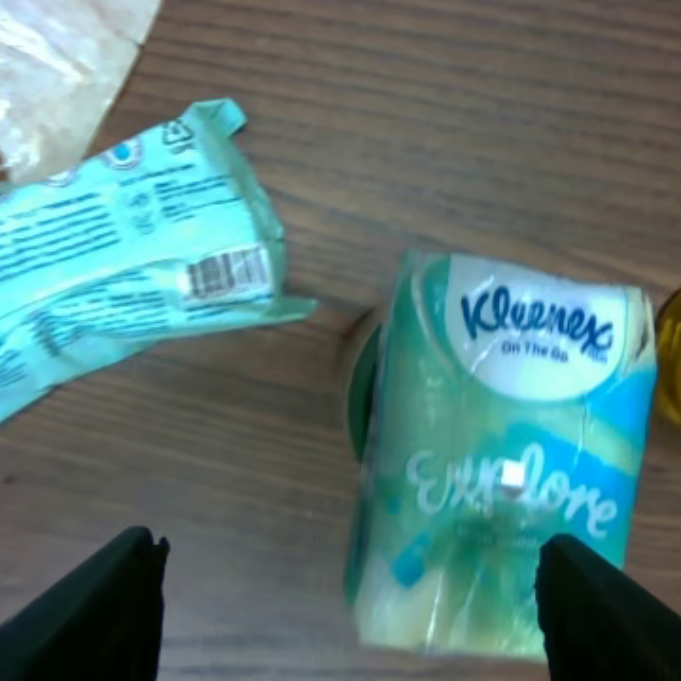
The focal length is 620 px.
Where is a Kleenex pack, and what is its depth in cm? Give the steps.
Position in the image: (506, 445)
Opposite edges: (368, 442), (634, 482)
Apparent span = √((634 − 368)² + (482 − 442)²) = 269 px
Physical span ≈ 5.2 cm
Depth = focal length × physical span / apparent span = 620 × 5.2 / 269 = 12.0 cm
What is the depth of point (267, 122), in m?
0.216
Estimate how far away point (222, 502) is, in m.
0.219
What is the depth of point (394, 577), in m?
0.110
